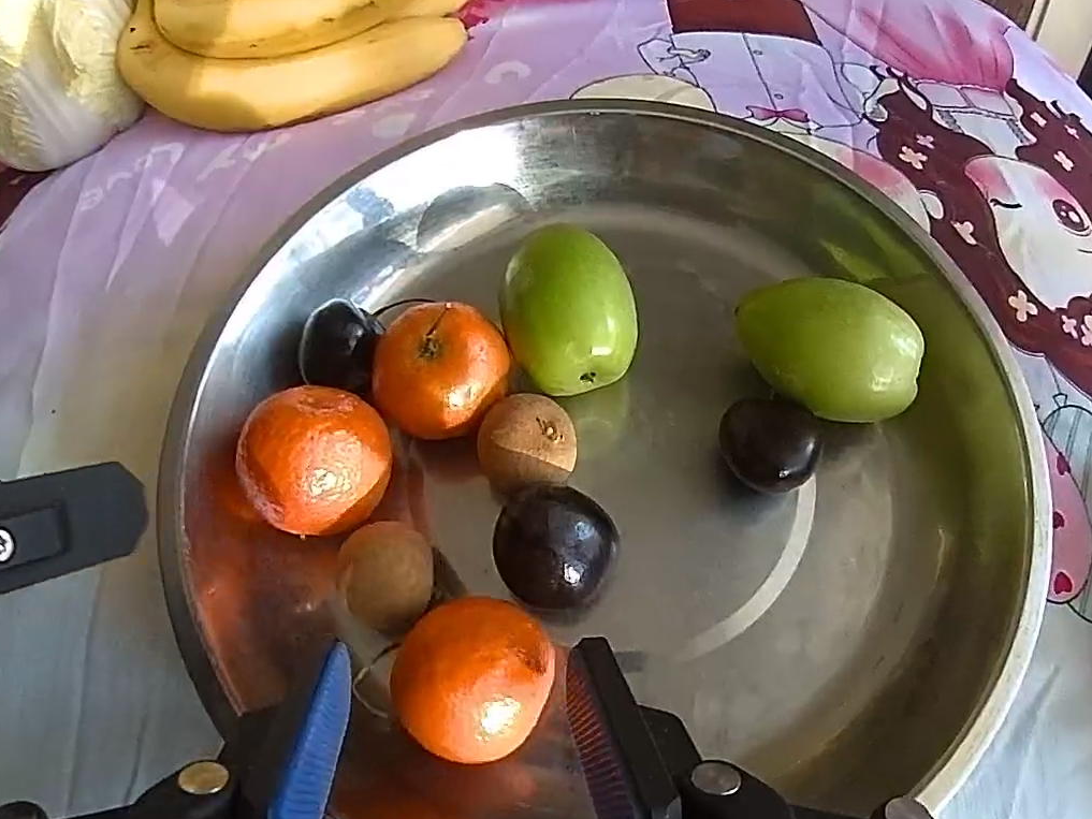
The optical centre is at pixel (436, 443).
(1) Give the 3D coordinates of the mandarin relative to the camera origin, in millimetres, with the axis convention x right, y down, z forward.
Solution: 4, 39, 127
